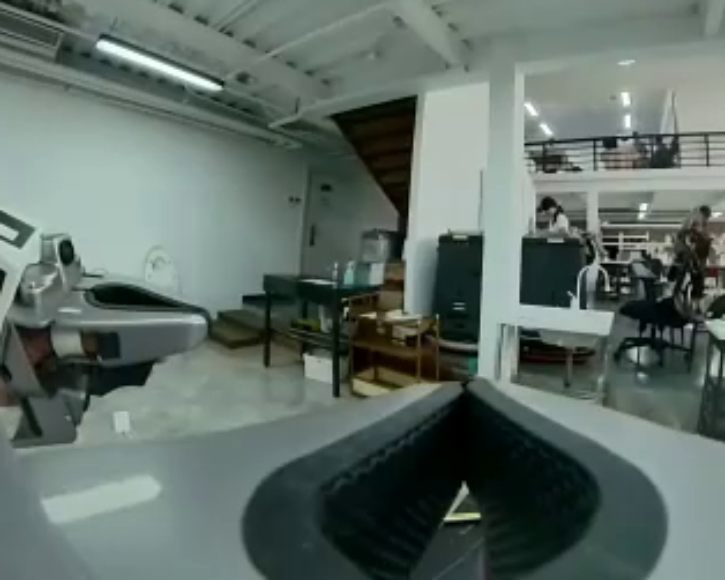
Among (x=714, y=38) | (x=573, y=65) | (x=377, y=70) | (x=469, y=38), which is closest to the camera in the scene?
(x=714, y=38)

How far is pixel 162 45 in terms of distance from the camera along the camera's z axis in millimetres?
2927

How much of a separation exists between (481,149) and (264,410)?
368.1cm

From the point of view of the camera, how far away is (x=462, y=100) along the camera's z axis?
11.468ft

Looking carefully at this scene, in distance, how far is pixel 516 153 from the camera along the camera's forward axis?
2274mm

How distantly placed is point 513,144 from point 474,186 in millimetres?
1742

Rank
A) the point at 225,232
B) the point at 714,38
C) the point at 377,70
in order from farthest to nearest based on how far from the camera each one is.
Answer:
the point at 225,232 → the point at 377,70 → the point at 714,38

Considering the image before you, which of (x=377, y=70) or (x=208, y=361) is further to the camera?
(x=208, y=361)

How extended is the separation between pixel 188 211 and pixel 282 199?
59.98 inches

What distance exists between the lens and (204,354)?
385.9 cm

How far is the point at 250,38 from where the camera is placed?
274.1cm

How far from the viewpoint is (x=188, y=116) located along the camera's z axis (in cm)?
415.7

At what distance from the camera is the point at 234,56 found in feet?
9.586

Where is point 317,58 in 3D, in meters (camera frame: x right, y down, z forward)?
(-0.548, -2.181, 3.029)

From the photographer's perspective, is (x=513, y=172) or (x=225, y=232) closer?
(x=513, y=172)

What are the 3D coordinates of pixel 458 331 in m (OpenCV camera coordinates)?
(0.823, 0.383, 3.049)

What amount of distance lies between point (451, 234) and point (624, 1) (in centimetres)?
232.1

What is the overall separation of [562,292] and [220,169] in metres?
4.601

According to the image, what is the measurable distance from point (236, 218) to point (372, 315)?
3.238m

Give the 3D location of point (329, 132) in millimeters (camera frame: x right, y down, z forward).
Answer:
(-581, -2299, 5017)

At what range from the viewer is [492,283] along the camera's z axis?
2.452m

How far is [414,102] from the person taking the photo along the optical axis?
341.9 centimetres

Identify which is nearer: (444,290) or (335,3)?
(335,3)
